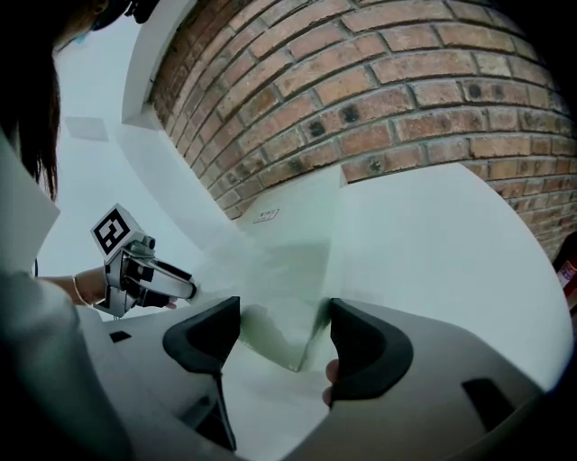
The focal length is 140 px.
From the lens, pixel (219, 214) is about 57.5 cm away.
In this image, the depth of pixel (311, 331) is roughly 7.8 cm.
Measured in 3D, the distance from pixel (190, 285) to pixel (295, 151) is 34.1 cm.
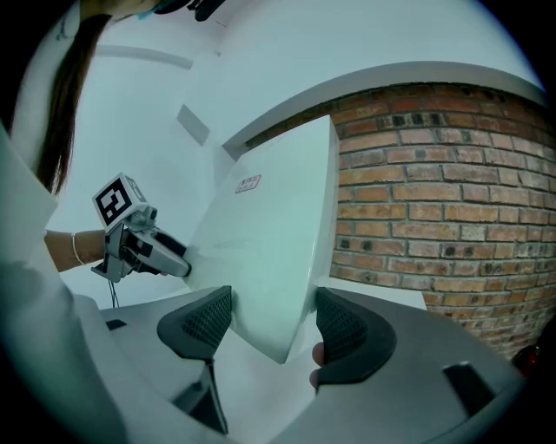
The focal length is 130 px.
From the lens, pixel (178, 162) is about 53.9 cm away.
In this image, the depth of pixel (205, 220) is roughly 18.1 cm.
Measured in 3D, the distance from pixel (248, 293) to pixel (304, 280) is 4.5 cm.
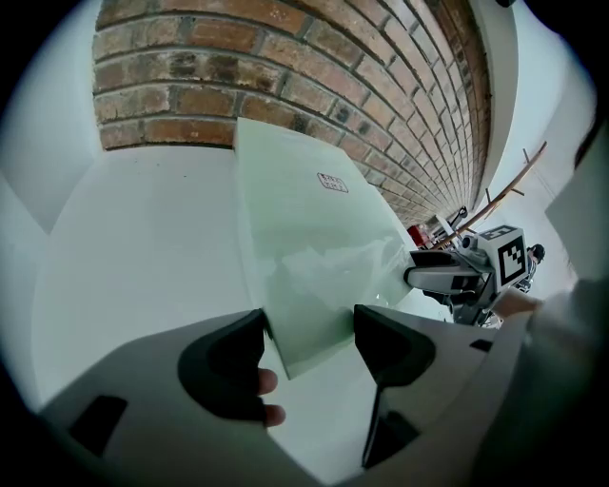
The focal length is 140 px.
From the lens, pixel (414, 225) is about 121.6 cm away.
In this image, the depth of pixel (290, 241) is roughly 9.8 cm.
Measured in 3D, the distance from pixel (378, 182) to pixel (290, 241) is 55.9 cm.
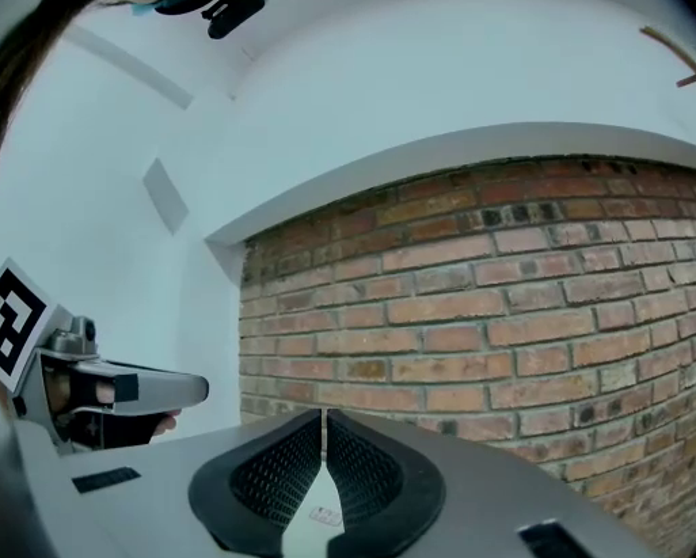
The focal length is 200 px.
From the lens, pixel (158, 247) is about 46.0 cm away.
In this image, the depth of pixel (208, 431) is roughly 40.1 cm.
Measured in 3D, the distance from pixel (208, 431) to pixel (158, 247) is 55.1 cm.
